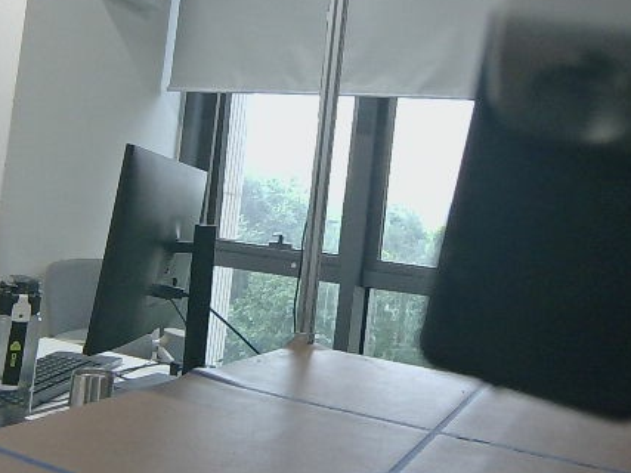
Operator: Which has the larger depth value, pixel column 581, row 21 or pixel column 492, row 312?
Robot: Pixel column 492, row 312
Operator: Looking at this photo, what's the depth of pixel column 9, row 294 (millimetres)?
Robot: 995 millimeters
Operator: How far off is pixel column 151, row 238 from whoever took this picture (millimetres)?
Robot: 1187 millimeters
